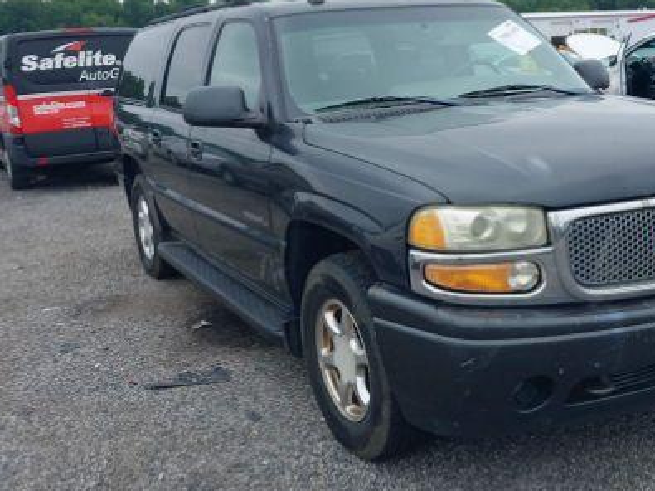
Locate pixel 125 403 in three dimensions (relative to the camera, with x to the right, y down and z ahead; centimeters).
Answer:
(-98, 77, 417)

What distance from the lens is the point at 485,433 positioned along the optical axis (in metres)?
2.75

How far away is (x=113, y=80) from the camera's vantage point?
11.2 metres

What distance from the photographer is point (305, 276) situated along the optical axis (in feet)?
12.0

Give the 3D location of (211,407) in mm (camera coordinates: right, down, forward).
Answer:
(-545, 762, 4043)

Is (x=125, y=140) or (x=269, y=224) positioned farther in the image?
(x=125, y=140)

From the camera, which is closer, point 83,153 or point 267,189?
point 267,189

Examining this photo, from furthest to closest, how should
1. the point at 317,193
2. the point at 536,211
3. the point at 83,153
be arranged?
the point at 83,153 → the point at 317,193 → the point at 536,211

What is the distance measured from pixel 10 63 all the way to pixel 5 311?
582 centimetres

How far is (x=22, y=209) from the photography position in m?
10.3

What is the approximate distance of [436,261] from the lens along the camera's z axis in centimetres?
269

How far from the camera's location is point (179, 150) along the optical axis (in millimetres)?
4895

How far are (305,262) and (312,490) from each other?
0.94 m

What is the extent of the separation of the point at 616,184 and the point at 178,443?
6.99 feet

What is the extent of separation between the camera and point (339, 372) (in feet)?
11.1

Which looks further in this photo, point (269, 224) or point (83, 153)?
point (83, 153)

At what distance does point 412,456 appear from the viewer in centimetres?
333

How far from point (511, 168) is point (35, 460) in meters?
2.34

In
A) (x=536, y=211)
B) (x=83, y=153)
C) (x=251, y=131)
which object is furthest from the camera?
(x=83, y=153)

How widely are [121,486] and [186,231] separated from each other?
216 cm

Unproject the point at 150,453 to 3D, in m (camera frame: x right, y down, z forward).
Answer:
(-0.74, 0.87, 3.62)

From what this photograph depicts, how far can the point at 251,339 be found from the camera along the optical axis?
495 centimetres

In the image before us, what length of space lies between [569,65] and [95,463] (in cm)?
303
